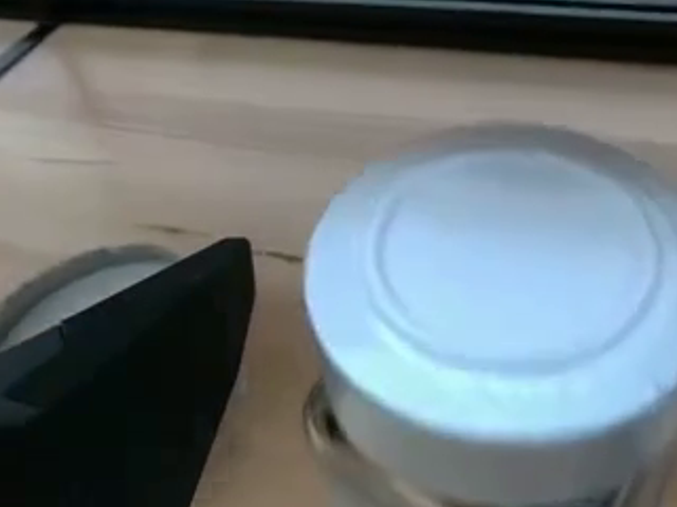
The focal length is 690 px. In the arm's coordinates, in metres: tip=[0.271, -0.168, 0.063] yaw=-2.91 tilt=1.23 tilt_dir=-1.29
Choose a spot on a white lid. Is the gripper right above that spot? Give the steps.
White lid: pixel (513, 265)
Going straight down, the gripper lands at: (501, 272)
Error right in the picture ~ 0.002 m
Error up in the picture ~ -0.023 m
Picture right, in the arm's axes = (cos(yaw), sin(yaw)) = (cos(-2.91), sin(-2.91)) = (-0.973, -0.230)
Picture up, in the arm's axes = (-sin(yaw), cos(yaw)) = (0.230, -0.973)
Move = error right * picture right + error up * picture up = 0.002 * (-0.973, -0.230) + (-0.023) * (0.230, -0.973) = (-0.007, 0.022) m
New position = tip + move = (0.271, -0.168) + (-0.007, 0.022) = (0.264, -0.146) m
Distance to move = sqrt((-0.007)**2 + 0.022**2) = 0.023 m
Lined up (within 0.02 m)? 0.023 >= 0.02, so no
